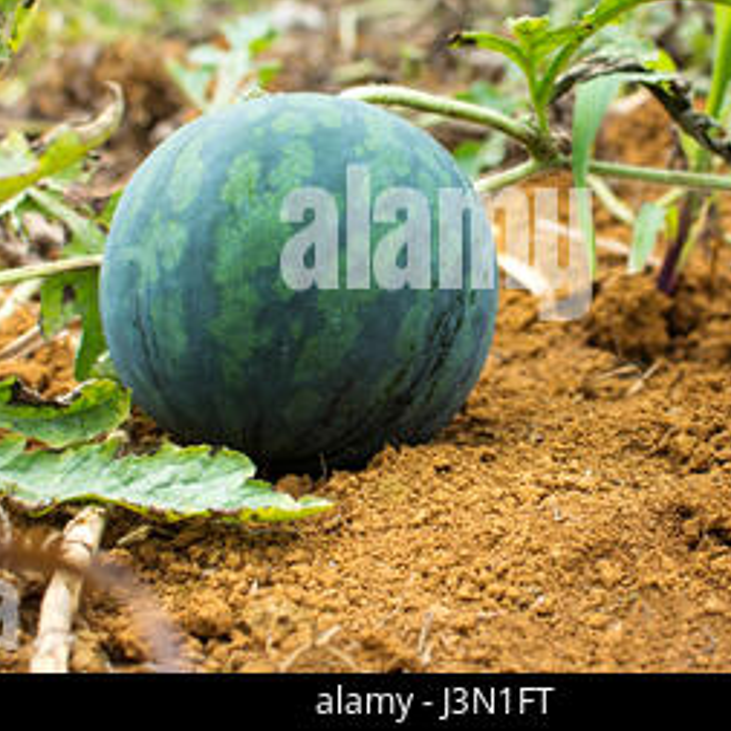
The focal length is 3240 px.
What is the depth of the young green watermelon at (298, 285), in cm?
129.9
